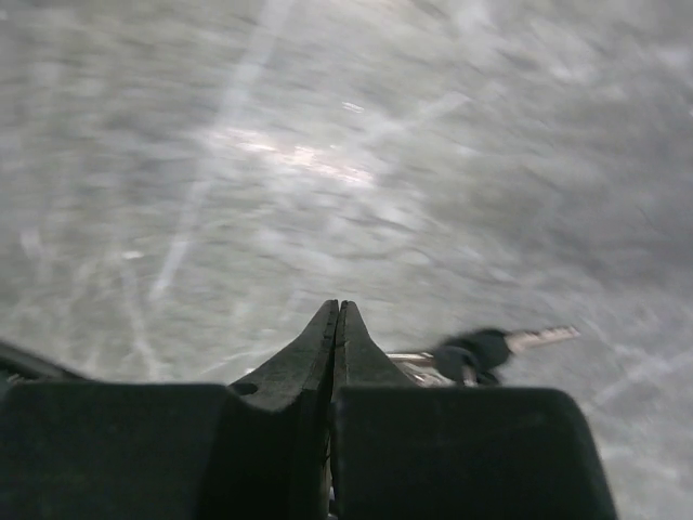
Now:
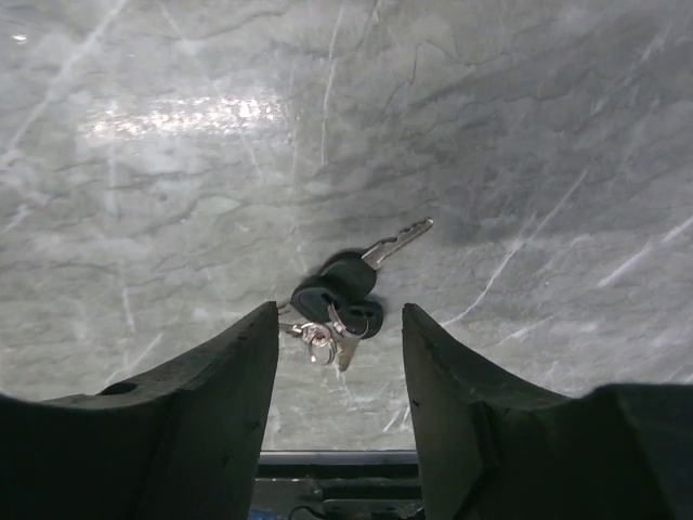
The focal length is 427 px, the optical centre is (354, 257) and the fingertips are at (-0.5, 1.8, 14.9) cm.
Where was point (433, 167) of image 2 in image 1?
[596, 294]
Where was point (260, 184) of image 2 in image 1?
[457, 256]
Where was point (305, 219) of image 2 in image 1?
[477, 293]
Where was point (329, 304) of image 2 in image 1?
[463, 366]
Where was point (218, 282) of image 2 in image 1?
[378, 314]
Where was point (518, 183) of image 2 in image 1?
[658, 327]
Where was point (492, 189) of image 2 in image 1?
[635, 324]
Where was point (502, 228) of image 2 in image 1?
[630, 356]
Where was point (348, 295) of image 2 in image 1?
[482, 364]
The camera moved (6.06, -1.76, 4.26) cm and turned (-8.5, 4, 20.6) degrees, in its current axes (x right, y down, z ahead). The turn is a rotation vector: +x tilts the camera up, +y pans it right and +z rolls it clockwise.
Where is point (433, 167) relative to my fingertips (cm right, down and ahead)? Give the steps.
In image 1: (596, 294)
Lens distortion: small
With the camera's turn undone = (596, 294) rotated by (8.5, -4, -20.6) degrees = (548, 151)
Shift in x = 548 - 433 = 115 px
Pixels from centre = 548 - 354 = 194 px
Depth = (focal length · move right - pixels from centre · move ahead) / shift = (427 · 6.06 - 194 · 4.26) / 115 = (2587.62 - 826.44) / 115 = 1761.18 / 115 = 15.3 cm
Right of the camera = (x - centre x) · depth / focal length = (433 - 354) · 15.3 / 427 = 2.8 cm
Down from the camera = (y - centre y) · depth / focal length = (167 - 257) · 15.3 / 427 = -3.2 cm
From the fingertips = (right, down, depth) - fingertips = (2.8, -3.2, 15.3) - (-0.5, 1.8, 14.9) = (3.3, -5.0, 0.4) cm
Would the fingertips close on that exact spot? no
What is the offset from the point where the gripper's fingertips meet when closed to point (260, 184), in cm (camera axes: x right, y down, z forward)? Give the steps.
In image 1: (457, 256)
Lens distortion: small
With the camera's turn undone = (457, 256) rotated by (8.5, -4, -20.6) degrees = (410, 163)
Shift in x = 410 - 260 = 150 px
Pixels from centre = 410 - 354 = 56 px
Depth = (focal length · move right - pixels from centre · move ahead) / shift = (427 · 6.06 - 56 · 4.26) / 150 = (2587.62 - 238.56) / 150 = 2349.06 / 150 = 15.7 cm
Right of the camera = (x - centre x) · depth / focal length = (260 - 354) · 15.7 / 427 = -3.5 cm
Down from the camera = (y - centre y) · depth / focal length = (184 - 257) · 15.7 / 427 = -2.7 cm
From the fingertips = (right, down, depth) - fingertips = (-3.5, -2.7, 15.7) - (-0.5, 1.8, 14.9) = (-3.0, -4.5, 0.8) cm
Would the fingertips close on that exact spot? no
